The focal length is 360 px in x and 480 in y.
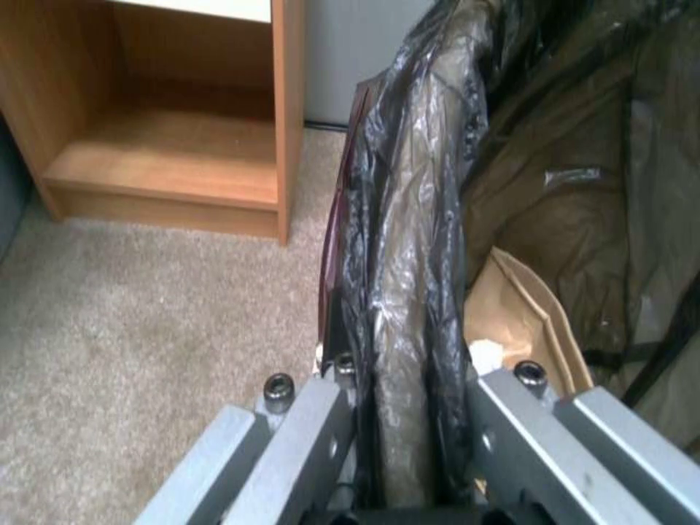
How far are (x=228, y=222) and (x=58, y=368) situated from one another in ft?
0.900

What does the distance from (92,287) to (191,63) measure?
41.8 cm

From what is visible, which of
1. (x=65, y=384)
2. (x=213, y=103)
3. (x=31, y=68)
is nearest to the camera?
(x=65, y=384)

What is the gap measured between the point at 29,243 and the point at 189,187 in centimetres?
24.8

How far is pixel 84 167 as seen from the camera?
0.579 meters

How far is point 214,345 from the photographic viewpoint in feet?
1.634

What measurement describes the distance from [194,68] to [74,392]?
541 mm

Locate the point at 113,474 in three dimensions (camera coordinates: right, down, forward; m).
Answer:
(-0.260, 0.171, 0.392)

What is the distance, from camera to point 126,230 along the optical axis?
60.0 cm

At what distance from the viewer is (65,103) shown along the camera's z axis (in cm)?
59.4

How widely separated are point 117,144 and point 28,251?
185mm

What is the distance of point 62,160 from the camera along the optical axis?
577 mm

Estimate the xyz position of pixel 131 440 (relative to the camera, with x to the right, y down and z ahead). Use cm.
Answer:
(-25.4, 15.1, 41.4)

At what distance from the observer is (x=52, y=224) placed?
583 millimetres

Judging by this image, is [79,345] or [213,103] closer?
[79,345]

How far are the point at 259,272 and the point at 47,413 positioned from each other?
294mm

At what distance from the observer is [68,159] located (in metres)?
0.582

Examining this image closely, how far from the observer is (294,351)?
0.507 m

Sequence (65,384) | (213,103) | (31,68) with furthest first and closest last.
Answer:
(213,103), (31,68), (65,384)

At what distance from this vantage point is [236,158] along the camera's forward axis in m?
0.642

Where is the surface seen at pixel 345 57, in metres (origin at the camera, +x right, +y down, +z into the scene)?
(-0.011, -0.336, 0.771)

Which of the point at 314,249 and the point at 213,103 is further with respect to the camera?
the point at 213,103
